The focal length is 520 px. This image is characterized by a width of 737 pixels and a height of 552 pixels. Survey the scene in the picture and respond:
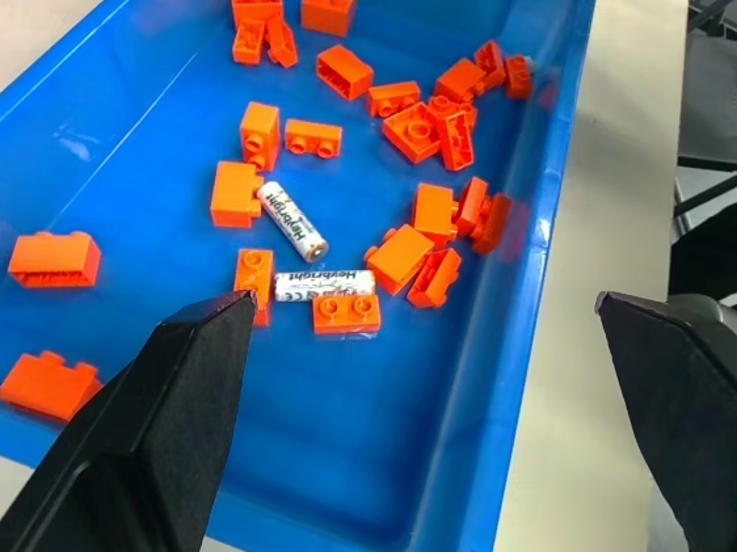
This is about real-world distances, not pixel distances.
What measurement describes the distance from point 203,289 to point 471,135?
17.4cm

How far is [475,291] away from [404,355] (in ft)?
0.16

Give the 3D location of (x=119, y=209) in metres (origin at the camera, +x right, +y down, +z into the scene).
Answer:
(-0.118, -0.032, 0.250)

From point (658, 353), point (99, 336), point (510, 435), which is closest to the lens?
point (658, 353)

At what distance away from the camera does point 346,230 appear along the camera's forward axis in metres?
0.26

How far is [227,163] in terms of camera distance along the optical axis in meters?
0.26

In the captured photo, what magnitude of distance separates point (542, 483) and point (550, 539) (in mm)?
21

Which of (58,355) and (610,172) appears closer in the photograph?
(58,355)

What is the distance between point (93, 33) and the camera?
0.23m

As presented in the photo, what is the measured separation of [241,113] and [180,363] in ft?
0.81

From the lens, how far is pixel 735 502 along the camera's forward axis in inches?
2.42

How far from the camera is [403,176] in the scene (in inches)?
11.05

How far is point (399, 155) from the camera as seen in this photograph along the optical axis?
0.29m

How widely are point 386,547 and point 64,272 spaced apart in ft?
0.56

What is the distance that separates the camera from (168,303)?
0.23 metres

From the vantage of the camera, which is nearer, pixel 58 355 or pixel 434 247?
pixel 58 355

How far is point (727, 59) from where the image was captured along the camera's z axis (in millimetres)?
1027

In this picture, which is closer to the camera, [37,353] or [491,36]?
[37,353]

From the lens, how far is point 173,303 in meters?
0.23

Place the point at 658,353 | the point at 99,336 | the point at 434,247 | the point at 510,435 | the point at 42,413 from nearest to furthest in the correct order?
the point at 658,353
the point at 510,435
the point at 42,413
the point at 99,336
the point at 434,247

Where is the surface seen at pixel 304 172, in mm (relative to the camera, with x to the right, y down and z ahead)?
(-33, -54, 274)

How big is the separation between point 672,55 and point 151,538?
46.7 centimetres

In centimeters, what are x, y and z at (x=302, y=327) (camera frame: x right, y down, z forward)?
(-2.9, 2.3, 23.2)
